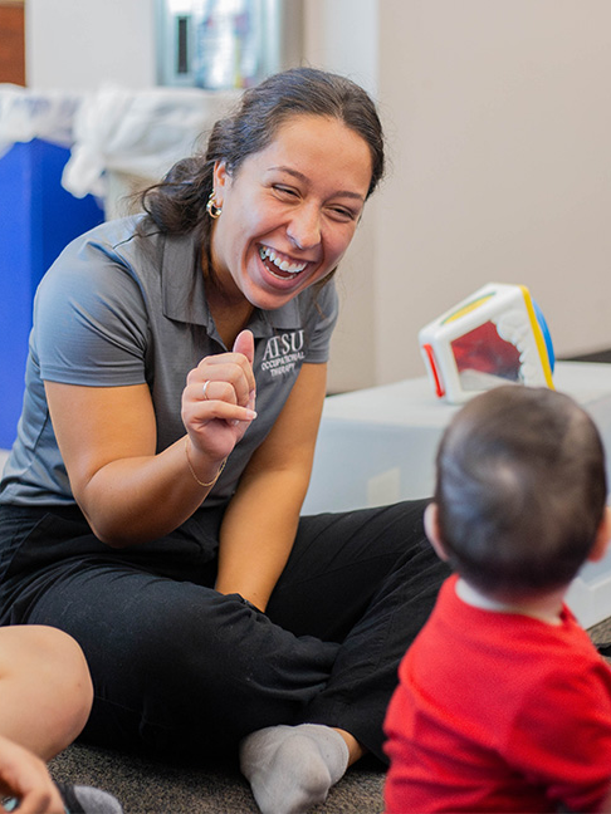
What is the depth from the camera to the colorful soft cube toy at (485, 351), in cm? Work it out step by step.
Edge pixels: (420, 348), (552, 348)
Real size across the view ≈ 21.1 cm
Size in pixels = 552 - 420 = 132 px
Focal length ≈ 1130 px
Depth = focal length * real size / size in pixels = 1130 * 21.1 / 132 = 180.6 cm
